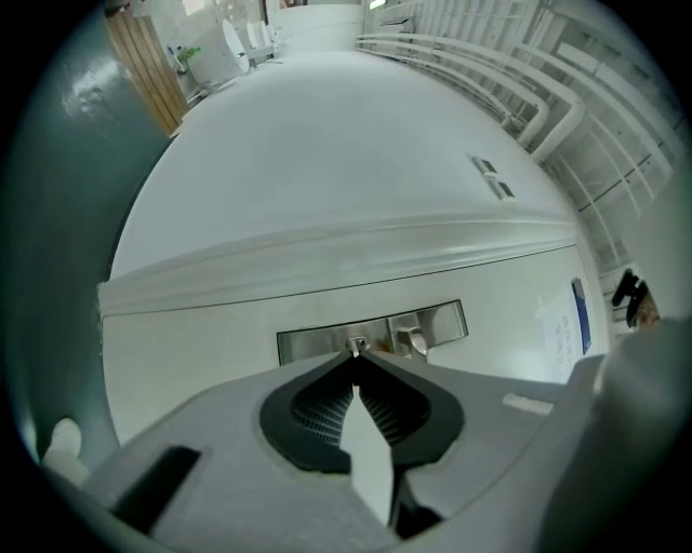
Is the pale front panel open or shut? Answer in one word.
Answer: Shut
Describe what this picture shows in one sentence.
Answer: A fisheye view shows a grey and black gripper pointing at a metal latch plate on a large white unit, with a dark green floor to the left and white pipes to the upper right.
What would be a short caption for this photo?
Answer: Gripper reaching a metal latch
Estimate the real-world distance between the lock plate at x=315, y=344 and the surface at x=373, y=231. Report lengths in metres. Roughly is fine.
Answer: 0.21 m
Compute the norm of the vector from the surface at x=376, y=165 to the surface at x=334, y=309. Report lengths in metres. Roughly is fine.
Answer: 0.36 m
